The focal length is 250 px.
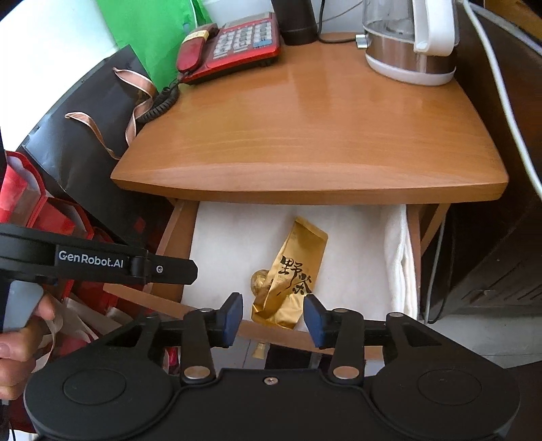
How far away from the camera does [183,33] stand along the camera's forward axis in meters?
0.396

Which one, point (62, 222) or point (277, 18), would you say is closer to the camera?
point (62, 222)

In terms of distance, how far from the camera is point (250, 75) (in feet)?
1.079

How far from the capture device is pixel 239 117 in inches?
10.69

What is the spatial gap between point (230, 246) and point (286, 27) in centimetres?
39.2

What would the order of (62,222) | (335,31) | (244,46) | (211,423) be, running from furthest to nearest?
1. (335,31)
2. (244,46)
3. (62,222)
4. (211,423)

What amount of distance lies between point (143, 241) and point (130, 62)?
0.325 metres

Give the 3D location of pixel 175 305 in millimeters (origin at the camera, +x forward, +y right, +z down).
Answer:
(216, -91, 63)

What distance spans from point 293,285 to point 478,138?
265mm

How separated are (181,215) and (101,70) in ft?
0.874

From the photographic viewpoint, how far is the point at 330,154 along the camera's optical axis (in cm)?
21.0

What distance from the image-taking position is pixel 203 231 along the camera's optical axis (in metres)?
0.361

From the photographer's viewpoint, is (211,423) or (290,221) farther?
(290,221)

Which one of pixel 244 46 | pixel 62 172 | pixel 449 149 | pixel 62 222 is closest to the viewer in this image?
pixel 449 149

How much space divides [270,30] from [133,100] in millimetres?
259

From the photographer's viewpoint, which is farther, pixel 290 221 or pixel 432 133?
pixel 290 221

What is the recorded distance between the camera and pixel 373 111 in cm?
22.6

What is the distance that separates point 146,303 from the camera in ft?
0.737

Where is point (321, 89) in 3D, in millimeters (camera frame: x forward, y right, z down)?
(265, 56, -178)

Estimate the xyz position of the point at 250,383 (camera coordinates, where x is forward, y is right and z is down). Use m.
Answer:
(0.053, -0.006, 0.035)

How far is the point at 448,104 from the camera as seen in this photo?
210 mm

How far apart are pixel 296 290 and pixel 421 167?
0.192 metres

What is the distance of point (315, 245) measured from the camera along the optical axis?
0.321 metres
